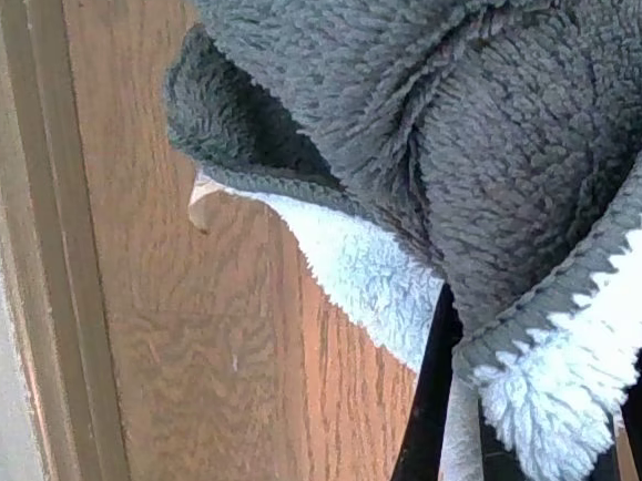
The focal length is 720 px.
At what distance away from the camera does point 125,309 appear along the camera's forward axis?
0.532 metres

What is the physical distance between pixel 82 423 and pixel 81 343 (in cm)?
5.6

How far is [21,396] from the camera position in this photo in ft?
1.559

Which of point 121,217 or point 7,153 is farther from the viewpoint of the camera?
point 121,217

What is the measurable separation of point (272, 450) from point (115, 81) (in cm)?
27.4

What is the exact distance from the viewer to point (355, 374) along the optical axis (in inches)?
20.37

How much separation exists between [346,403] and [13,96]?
0.912 ft

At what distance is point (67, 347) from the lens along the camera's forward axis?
1.623 ft

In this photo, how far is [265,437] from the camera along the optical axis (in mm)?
547

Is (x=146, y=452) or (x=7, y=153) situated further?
(x=146, y=452)

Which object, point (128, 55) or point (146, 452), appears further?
point (146, 452)

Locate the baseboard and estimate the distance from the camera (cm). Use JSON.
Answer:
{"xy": [47, 346], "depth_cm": 48.0}

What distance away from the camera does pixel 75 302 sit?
19.63 inches

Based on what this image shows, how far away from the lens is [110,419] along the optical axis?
546mm

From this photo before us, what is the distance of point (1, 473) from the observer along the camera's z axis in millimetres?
463

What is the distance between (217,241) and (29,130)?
122 millimetres

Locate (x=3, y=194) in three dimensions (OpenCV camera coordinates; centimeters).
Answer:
(-16.9, -2.3, 44.1)

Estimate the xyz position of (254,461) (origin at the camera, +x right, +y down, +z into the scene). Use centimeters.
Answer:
(-5.0, 16.9, 55.7)
